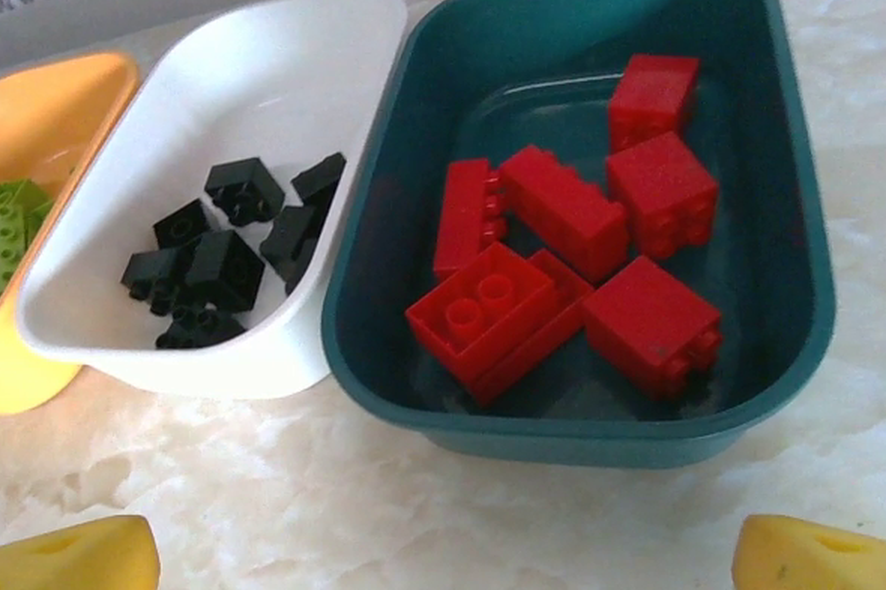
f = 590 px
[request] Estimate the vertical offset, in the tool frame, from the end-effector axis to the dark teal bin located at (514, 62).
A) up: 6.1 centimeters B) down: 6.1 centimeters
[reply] A
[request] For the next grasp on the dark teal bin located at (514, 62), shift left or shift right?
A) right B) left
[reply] A
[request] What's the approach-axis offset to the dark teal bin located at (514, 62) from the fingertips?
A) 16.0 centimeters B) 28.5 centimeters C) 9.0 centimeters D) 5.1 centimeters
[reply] B
